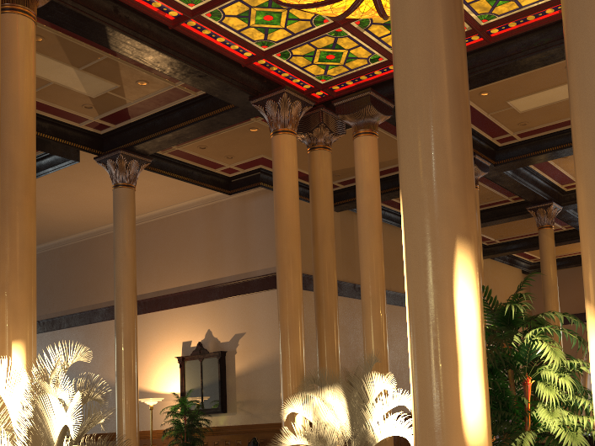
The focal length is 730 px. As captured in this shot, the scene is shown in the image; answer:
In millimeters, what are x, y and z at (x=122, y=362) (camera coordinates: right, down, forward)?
(-2737, 2226, 11812)

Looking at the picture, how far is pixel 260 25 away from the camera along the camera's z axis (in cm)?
947

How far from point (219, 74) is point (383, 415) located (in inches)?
199

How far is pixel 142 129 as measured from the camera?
1223 centimetres

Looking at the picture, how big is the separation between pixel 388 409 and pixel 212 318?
23.8ft

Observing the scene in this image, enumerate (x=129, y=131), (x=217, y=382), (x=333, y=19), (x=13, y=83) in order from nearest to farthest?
(x=13, y=83)
(x=333, y=19)
(x=129, y=131)
(x=217, y=382)

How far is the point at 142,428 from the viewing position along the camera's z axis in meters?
16.6

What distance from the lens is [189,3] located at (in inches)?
355

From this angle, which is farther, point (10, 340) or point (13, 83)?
point (13, 83)

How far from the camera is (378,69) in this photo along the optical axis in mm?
10501

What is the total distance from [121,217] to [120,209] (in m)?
0.13

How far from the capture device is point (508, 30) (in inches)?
380

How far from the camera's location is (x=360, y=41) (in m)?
9.88

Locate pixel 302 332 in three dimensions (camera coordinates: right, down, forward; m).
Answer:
(0.09, 1.48, 9.88)

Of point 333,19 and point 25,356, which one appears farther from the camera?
point 333,19

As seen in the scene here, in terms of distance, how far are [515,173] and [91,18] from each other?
8870 millimetres

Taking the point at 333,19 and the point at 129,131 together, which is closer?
the point at 333,19

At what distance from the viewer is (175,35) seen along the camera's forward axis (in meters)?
9.59

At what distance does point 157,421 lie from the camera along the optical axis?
16321 mm

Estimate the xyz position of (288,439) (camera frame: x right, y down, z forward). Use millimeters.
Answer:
(-87, 2808, 9304)

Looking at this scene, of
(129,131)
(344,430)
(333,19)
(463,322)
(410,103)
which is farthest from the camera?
(129,131)

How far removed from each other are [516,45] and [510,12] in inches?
26.1

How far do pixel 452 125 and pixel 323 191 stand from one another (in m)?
7.64
